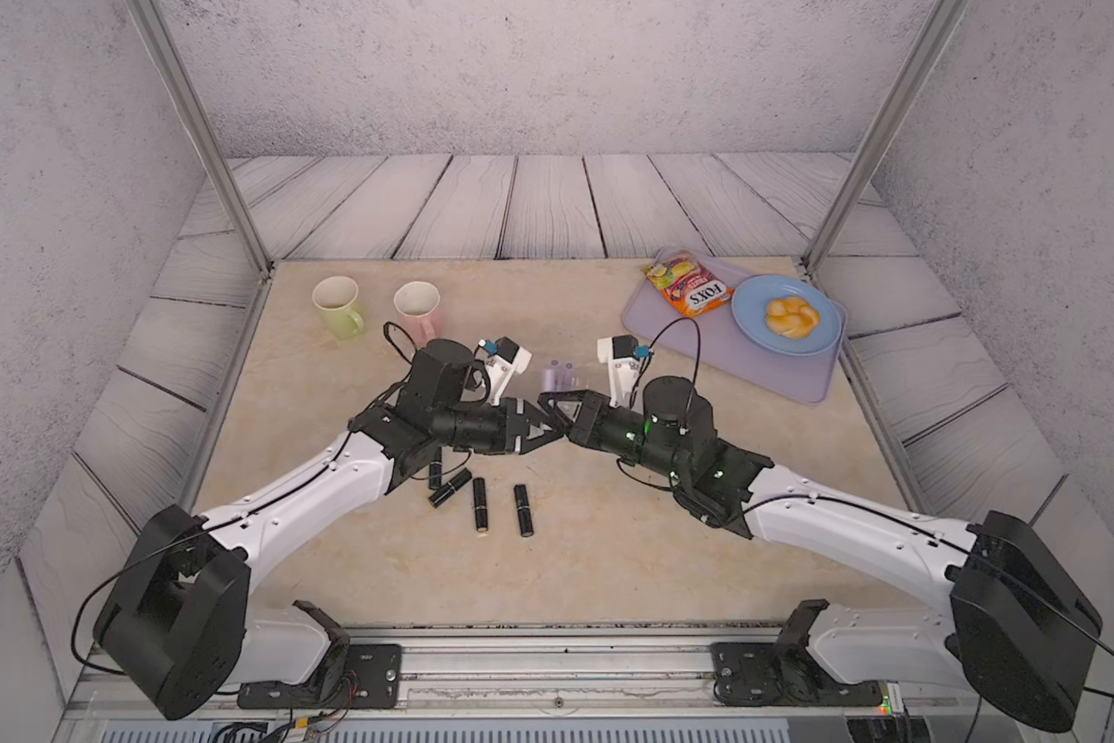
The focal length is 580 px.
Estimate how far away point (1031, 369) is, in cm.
76.0
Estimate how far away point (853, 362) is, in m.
1.121
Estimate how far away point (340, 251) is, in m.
1.256
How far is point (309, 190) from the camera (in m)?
1.137
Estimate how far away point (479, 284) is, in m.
1.209
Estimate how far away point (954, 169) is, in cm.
88.2
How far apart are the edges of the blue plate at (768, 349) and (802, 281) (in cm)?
19.2
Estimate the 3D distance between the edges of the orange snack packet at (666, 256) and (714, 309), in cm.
14.4
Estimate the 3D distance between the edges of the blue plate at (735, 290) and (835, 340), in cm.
19.7
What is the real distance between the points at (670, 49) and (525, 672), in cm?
93.3
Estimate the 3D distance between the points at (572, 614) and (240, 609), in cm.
51.0
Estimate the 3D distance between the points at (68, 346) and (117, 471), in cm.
20.0
